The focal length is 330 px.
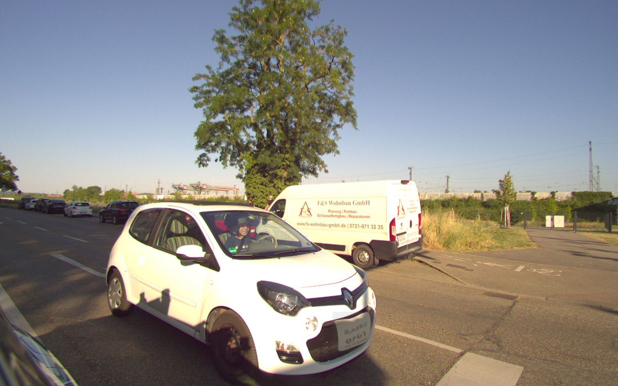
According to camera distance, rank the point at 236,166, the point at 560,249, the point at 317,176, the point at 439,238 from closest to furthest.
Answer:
the point at 439,238 < the point at 560,249 < the point at 236,166 < the point at 317,176

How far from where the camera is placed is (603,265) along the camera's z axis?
1006 cm

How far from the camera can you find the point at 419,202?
1012 cm

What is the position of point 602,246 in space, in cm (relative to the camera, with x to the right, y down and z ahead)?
(1366, 243, 1564)

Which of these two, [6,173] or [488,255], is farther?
[6,173]

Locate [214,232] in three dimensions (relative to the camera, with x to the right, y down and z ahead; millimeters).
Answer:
(-1481, 590, 5100)

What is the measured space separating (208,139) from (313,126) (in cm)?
679

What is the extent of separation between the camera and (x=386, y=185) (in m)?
8.90

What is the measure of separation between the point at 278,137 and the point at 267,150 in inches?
101

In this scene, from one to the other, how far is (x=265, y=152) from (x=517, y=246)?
14.1m

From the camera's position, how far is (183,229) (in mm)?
4081

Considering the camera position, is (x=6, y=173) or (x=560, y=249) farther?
(x=6, y=173)

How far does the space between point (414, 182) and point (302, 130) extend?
36.5ft

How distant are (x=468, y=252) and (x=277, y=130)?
13.1 meters

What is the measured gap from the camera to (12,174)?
7013cm

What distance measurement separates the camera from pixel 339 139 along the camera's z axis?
25.2 m

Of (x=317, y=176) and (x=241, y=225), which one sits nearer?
(x=241, y=225)

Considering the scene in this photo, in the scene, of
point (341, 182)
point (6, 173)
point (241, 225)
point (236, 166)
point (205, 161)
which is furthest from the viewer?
point (6, 173)

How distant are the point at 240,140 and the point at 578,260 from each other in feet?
60.3

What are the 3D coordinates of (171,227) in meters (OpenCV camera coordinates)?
(-1.65, 0.40, 3.92)

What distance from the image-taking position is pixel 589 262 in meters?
10.5

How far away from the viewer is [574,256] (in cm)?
1196

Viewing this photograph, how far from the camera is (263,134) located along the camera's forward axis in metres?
21.5
